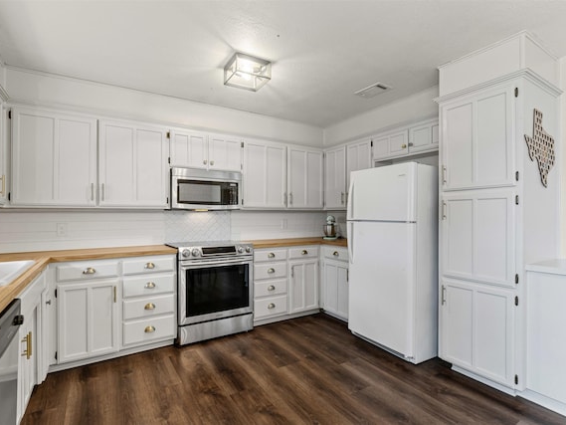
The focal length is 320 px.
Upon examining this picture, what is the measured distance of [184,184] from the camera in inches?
134

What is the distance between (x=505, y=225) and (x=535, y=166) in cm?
49

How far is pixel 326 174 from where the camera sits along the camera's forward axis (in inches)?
178

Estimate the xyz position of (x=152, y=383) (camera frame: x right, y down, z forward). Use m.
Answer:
(-0.98, 1.29, 2.45)

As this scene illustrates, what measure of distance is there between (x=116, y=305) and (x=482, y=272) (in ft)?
9.81

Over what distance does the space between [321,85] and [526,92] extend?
1.67 metres

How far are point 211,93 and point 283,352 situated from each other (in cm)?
269

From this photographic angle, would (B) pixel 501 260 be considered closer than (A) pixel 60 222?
Yes

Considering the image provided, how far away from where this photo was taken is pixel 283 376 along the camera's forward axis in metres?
2.54

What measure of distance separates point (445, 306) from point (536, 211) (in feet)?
3.23

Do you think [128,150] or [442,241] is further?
[128,150]

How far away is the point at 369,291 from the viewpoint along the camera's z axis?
10.2 feet

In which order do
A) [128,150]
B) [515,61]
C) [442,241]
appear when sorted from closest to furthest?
1. [515,61]
2. [442,241]
3. [128,150]

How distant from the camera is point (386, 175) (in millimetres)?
2921

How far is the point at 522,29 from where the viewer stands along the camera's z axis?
218cm

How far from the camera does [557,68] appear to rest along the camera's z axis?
2555 millimetres

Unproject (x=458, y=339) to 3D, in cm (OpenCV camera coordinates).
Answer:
(139, 101, 255)

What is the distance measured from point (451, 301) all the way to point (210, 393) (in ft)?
6.52

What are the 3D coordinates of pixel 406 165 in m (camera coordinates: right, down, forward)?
(1.05, -0.40, 2.74)

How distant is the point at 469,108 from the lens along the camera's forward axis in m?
2.50

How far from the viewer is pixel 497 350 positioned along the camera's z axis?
2304mm

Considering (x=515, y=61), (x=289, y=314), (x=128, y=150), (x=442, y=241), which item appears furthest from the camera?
(x=289, y=314)

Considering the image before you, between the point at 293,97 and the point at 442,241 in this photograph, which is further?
the point at 293,97
